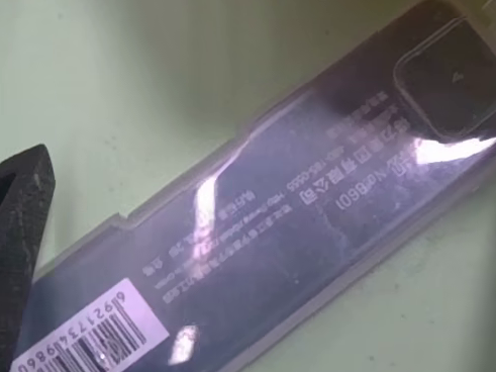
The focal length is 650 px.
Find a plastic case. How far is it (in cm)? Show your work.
Location: (201, 275)
Endpoints: (220, 149), (333, 297)
Size in the image = √((333 - 220)² + (297 - 149)²) = 186 px
Physical size ≈ 3.4 cm
Depth = focal length · physical size / size in the image = 650 · 3.4 / 186 = 11.9 cm
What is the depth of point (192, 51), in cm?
14.0
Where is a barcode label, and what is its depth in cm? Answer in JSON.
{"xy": [115, 331], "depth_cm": 11.6}
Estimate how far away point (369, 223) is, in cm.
11.9
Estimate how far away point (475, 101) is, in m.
0.123
